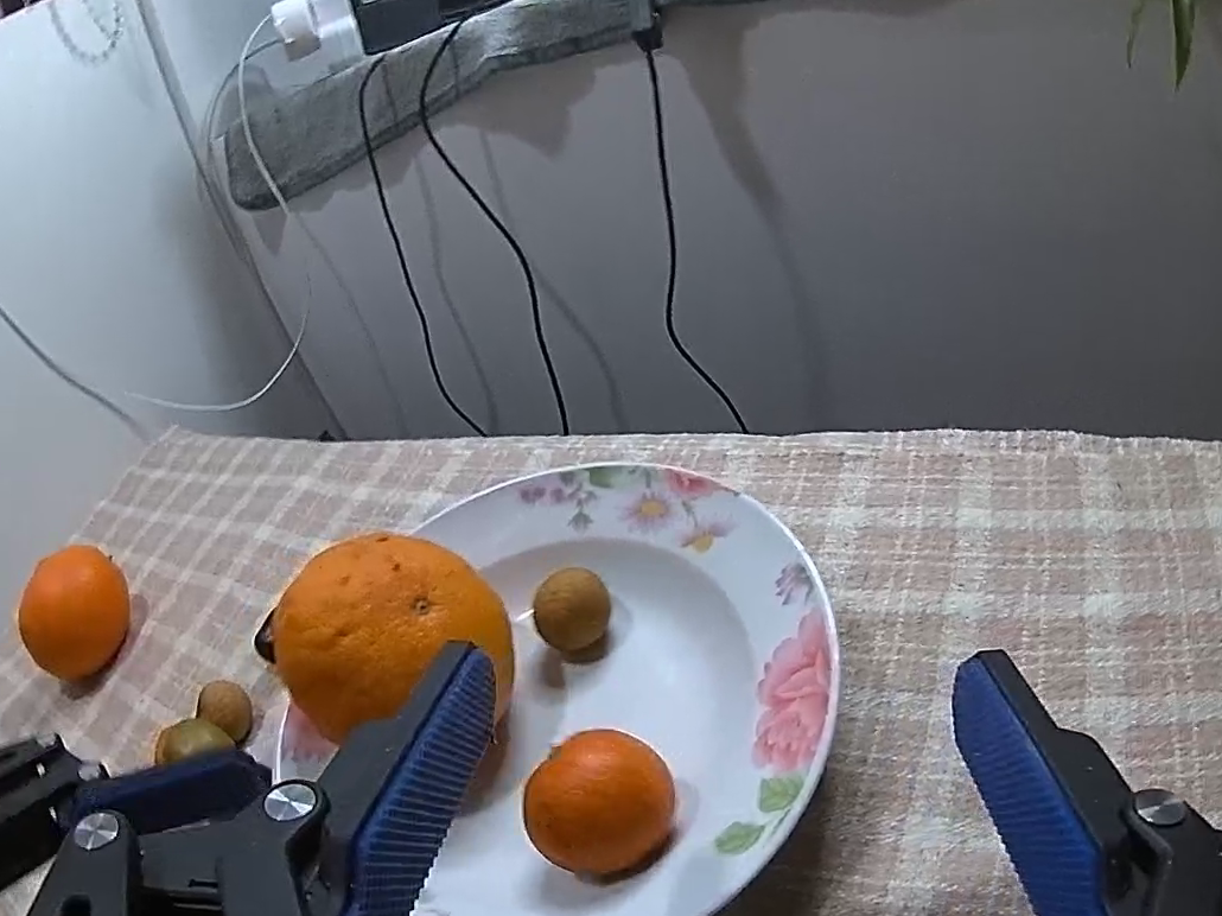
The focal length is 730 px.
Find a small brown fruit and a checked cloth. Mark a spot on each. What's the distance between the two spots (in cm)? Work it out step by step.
Small brown fruit: at (572, 615), depth ≈ 22.4 cm
Checked cloth: at (1130, 666), depth ≈ 18.9 cm
Gap across the image ≈ 17.0 cm
Depth gap = 22.4 - 18.9 = 3.5 cm
Total distance = sqrt(gap across the image^2 + depth gap^2) = sqrt(17.0^2 + 3.5^2) = 17.4 cm
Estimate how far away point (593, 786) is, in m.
0.158
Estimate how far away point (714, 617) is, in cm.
22.1
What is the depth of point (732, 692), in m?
0.200
